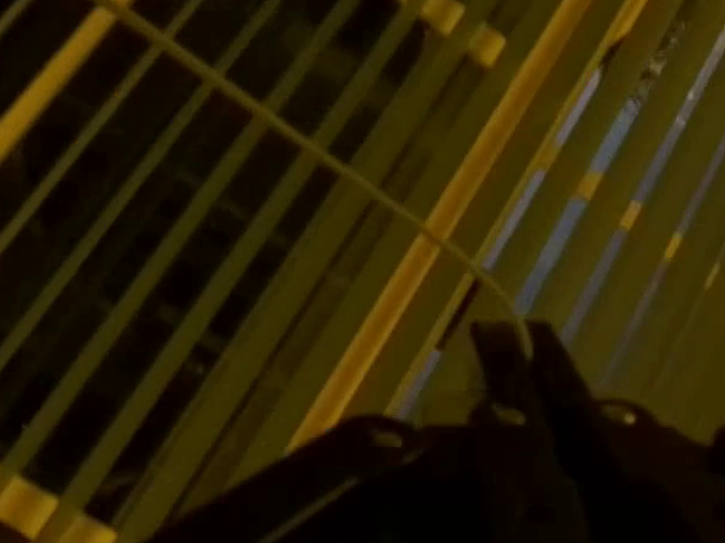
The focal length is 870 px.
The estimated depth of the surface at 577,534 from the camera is 9.4 cm.
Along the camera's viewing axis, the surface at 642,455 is 11.6 cm out.
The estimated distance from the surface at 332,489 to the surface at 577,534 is 3.1 cm.
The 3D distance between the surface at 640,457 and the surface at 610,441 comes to 0.6 cm.
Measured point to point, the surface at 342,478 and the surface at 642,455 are 4.0 cm apart.
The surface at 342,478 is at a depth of 11.1 cm.
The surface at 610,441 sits 12.1 cm from the camera.
